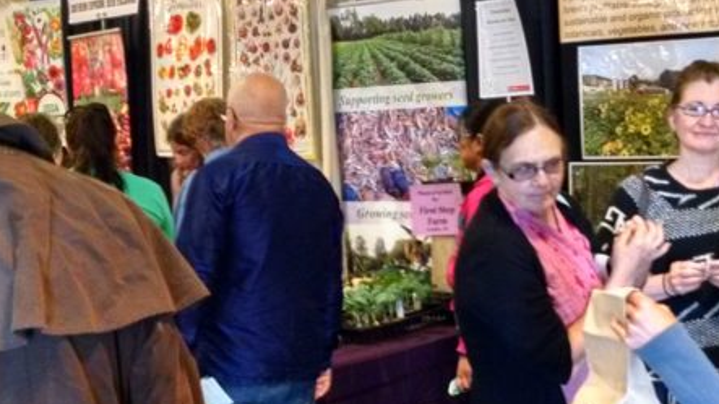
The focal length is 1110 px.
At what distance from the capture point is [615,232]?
2560 millimetres

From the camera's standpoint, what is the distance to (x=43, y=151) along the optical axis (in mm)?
1383

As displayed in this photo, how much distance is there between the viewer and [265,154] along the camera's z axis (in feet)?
9.58

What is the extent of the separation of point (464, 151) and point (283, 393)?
1.10 meters

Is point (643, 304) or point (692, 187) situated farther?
point (692, 187)

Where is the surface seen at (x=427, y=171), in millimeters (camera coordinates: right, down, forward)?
(288, -129, 4643)

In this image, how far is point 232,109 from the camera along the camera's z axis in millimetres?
3019

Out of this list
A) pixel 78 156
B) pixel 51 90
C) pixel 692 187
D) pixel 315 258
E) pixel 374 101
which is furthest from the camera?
pixel 51 90

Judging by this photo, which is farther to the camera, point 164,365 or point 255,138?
point 255,138

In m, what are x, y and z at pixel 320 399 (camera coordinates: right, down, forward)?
(-0.12, 0.61, 3.45)

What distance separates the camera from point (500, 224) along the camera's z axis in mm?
2160

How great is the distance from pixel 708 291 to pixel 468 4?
2.10 meters

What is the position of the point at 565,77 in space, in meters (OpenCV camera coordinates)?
(0.75, -0.46, 4.00)

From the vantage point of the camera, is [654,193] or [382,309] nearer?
[654,193]

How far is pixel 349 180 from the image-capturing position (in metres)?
4.99

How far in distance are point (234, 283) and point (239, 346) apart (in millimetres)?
164

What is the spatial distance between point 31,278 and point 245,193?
1.65m

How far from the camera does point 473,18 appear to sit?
4305mm

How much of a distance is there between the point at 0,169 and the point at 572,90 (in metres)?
2.96

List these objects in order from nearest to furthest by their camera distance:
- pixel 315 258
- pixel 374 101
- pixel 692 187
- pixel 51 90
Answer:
pixel 692 187 < pixel 315 258 < pixel 374 101 < pixel 51 90

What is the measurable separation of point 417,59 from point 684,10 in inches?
51.1

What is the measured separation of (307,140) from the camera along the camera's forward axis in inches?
198

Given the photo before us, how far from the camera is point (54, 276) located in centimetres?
127
